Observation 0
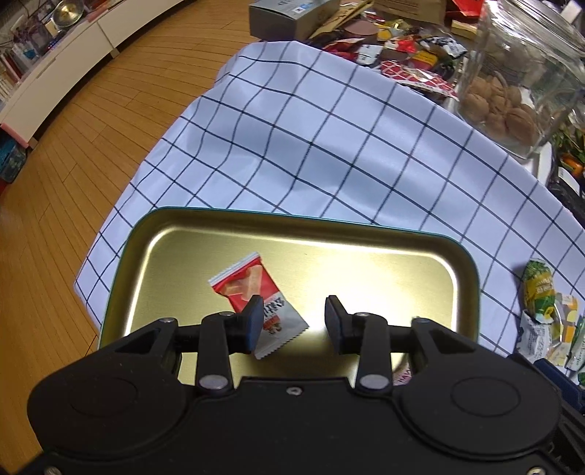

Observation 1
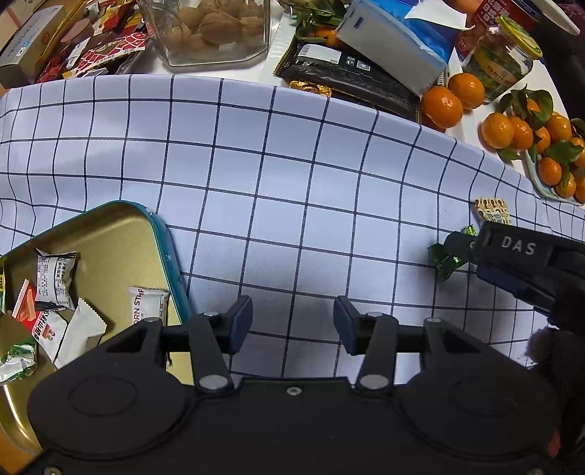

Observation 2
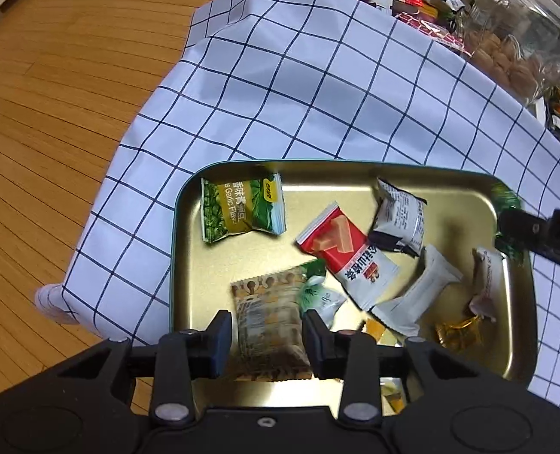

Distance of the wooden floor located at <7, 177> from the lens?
0.568 m
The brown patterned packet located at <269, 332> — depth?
0.145 m
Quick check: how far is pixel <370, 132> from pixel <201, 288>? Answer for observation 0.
0.206 m
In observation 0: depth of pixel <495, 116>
0.224 m
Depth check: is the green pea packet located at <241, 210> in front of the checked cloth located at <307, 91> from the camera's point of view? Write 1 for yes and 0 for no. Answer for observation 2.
1
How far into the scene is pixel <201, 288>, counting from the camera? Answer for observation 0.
0.231 m
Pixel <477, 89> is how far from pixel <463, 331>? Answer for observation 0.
0.254 m
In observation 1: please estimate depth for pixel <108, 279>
0.194 m
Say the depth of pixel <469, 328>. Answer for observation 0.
0.177 m
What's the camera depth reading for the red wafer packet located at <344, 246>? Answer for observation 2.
0.244 m
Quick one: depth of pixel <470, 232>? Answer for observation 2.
0.269 m
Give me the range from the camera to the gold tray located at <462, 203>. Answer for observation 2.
0.277 m
